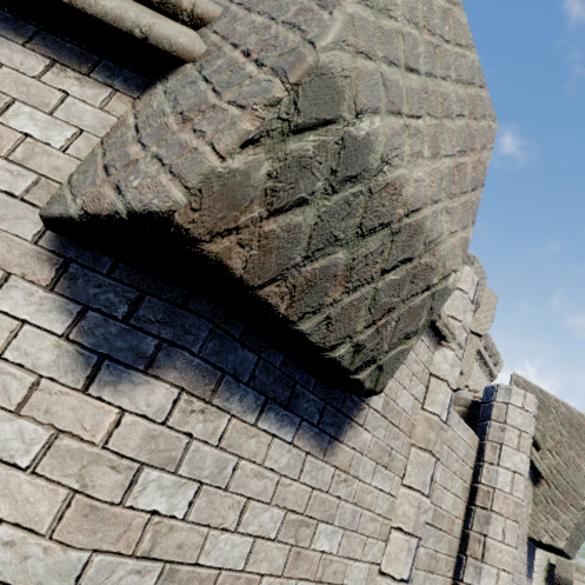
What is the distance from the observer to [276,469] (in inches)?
78.5

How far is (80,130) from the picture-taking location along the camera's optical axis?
1.81 metres

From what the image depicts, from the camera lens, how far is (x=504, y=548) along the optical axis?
484 centimetres

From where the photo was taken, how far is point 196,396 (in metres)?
1.65

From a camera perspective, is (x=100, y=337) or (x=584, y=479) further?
(x=584, y=479)

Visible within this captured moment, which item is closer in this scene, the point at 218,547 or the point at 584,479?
the point at 218,547

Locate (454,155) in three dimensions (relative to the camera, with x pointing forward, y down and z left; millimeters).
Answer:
(1966, -657, -778)

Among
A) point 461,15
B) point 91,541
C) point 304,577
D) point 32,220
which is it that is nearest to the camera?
point 91,541

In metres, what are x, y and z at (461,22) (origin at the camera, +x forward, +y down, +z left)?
(1.95, -1.33, -0.83)

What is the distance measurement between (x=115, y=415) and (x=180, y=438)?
0.23m

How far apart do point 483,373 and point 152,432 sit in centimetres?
6127

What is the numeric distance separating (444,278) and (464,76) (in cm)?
102

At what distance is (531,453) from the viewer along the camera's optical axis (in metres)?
5.34

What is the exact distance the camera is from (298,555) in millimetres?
2152

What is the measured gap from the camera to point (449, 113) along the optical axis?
1.89m

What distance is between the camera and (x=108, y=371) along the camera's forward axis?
1.55 meters

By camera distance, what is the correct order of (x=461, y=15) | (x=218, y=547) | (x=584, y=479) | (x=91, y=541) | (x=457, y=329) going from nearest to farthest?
(x=91, y=541) < (x=218, y=547) < (x=461, y=15) < (x=457, y=329) < (x=584, y=479)

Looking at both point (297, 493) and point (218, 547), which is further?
point (297, 493)

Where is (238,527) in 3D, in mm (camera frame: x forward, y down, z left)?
(1854, 896, 191)

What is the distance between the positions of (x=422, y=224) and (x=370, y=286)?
35 centimetres

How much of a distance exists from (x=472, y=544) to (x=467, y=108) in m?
4.78

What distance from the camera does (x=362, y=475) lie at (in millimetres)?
2524

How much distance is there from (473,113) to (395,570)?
105 inches
